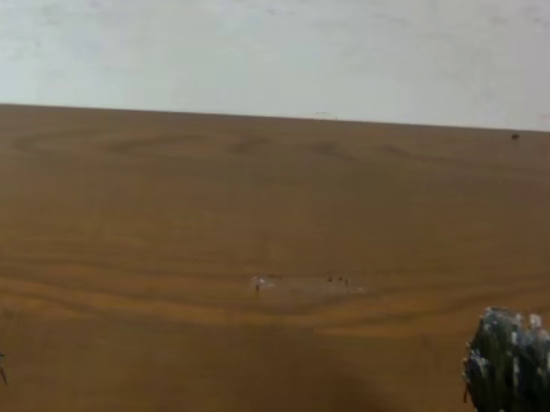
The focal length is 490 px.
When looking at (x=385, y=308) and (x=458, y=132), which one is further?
(x=458, y=132)

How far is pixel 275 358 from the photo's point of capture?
0.305 metres

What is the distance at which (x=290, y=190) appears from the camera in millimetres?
473

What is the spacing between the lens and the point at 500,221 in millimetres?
462

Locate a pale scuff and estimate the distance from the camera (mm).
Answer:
(293,282), 364 mm

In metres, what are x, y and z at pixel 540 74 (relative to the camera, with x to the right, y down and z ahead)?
(0.302, -0.151, 0.600)

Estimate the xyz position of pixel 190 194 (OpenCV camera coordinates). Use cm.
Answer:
(-7.9, -1.0, 44.8)

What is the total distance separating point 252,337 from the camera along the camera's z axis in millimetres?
317

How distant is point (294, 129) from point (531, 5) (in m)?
0.283

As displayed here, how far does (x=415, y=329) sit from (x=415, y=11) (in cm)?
36.8

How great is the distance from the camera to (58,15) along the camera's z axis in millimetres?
529

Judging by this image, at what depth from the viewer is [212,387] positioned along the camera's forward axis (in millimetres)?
283

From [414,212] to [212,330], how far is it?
0.230 m

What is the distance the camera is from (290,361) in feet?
0.999

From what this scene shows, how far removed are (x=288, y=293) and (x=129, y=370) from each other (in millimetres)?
123

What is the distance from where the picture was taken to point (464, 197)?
48.9 cm

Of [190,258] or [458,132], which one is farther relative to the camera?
[458,132]

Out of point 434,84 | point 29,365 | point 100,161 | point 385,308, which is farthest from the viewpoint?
point 434,84
